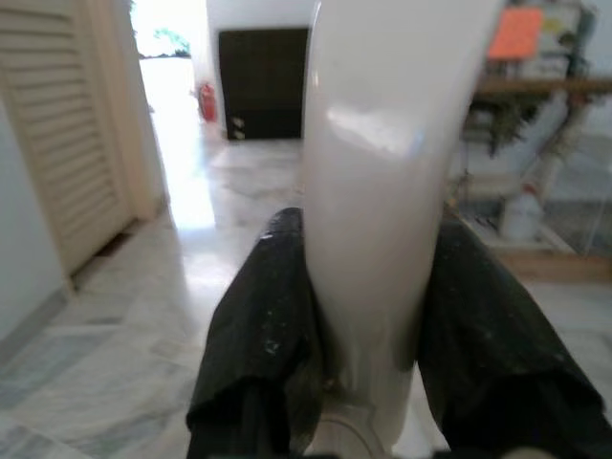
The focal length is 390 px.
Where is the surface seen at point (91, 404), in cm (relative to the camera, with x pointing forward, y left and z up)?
(92.2, 51.7, -43.4)

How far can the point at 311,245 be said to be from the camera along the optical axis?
6.1cm

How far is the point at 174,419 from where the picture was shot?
89.1 centimetres

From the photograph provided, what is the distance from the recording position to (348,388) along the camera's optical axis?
6.8 centimetres

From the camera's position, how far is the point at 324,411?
0.07 meters

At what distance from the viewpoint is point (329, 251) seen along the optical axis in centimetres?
5.9

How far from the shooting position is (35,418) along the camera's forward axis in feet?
2.94

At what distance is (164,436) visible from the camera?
857mm

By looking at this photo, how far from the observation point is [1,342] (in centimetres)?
101.4

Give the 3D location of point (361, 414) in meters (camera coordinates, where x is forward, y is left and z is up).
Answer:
(0.071, -0.010, -0.035)

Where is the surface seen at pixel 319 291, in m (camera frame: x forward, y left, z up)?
(0.062, -0.002, -0.011)

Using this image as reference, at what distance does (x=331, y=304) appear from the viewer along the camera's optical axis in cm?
6.1

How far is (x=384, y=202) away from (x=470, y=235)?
0.94 inches
